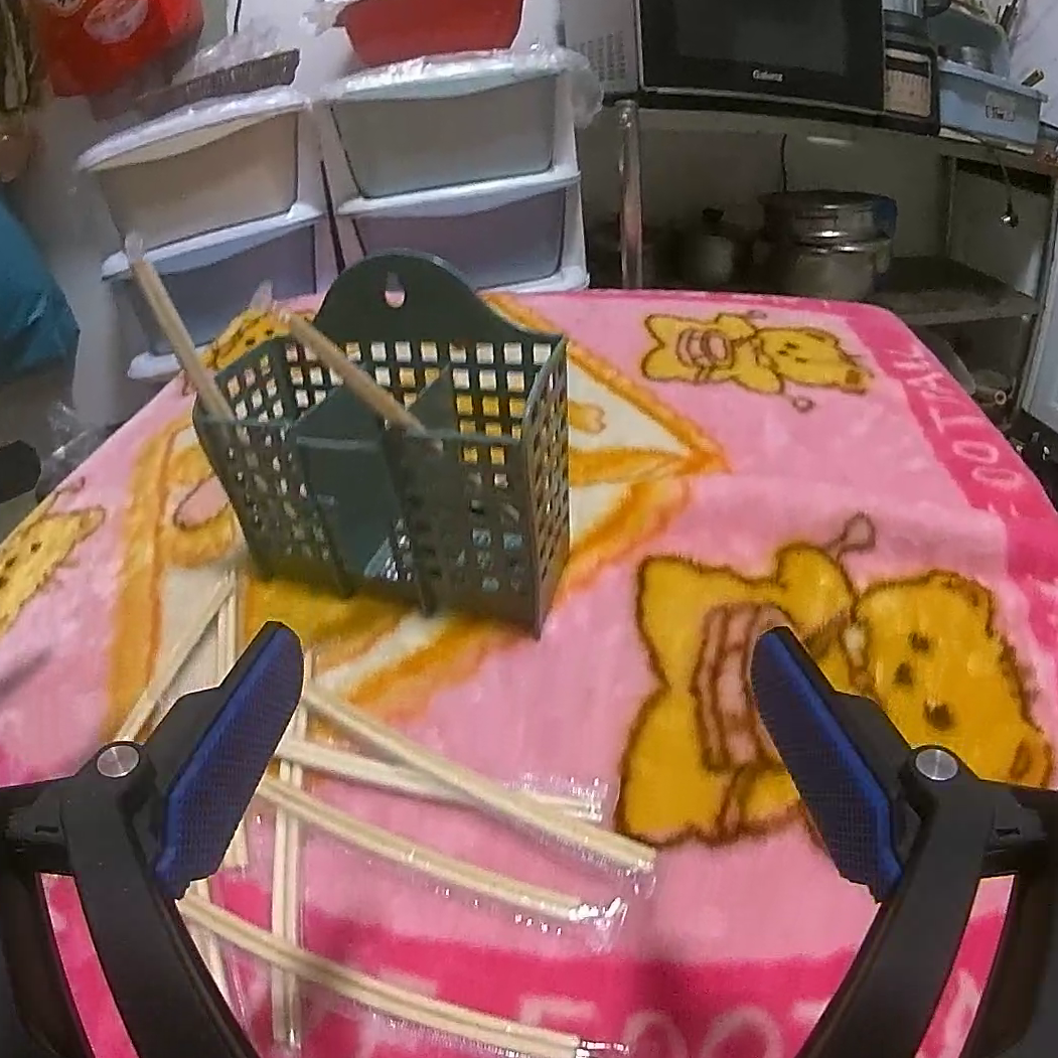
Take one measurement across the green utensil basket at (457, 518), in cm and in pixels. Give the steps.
Physical size ≈ 17.3 cm
Edges: (358, 590), (427, 255)
Size in pixels = √((427 - 358)² + (590 - 255)²) = 342 px
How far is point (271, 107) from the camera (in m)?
0.648
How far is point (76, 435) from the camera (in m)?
0.931
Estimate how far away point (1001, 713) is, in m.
0.206
